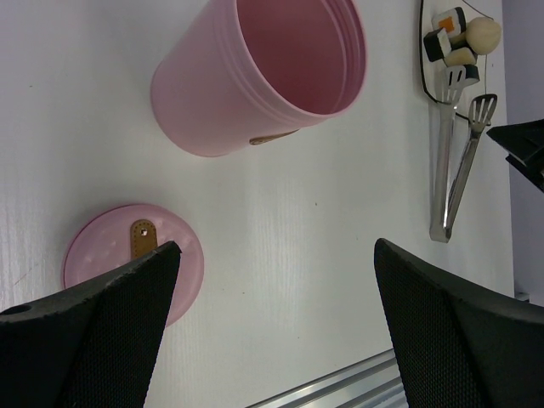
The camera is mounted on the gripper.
pixel column 148, row 74 vs pixel column 113, row 239, which is further away
=> pixel column 148, row 74
So how far away from us is pixel column 368, row 101 in this picture? Give it in centimeters.
=> 45.6 cm
pixel column 522, row 154 vs pixel column 174, row 65, which is further away
=> pixel column 522, row 154
Compute the depth of pixel column 397, row 255 in camera coordinates. Give it in centimeters.
=> 11.9 cm
What's the z-distance of pixel column 189, row 289 from the camera? Give it in centimeters.
=> 29.0 cm
Measure how far pixel column 522, row 154 and pixel column 368, row 101 are from each other. Give it in centimeters.
=> 20.3 cm
